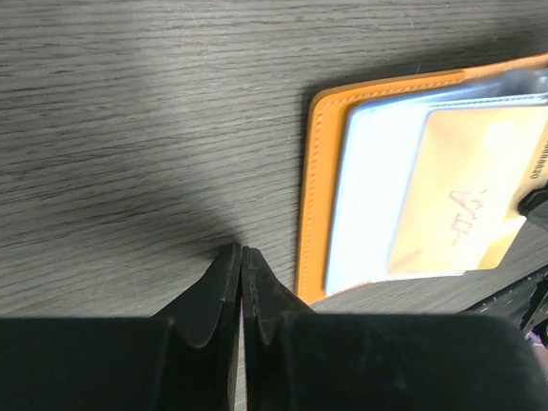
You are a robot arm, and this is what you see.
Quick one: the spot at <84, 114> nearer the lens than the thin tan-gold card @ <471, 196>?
yes
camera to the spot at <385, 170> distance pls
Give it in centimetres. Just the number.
15.2
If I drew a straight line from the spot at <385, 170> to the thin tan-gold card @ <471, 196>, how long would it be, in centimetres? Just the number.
4.1
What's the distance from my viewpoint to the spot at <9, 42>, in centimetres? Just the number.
8.1
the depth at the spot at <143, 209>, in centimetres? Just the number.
12.0
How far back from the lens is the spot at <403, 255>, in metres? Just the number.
0.182
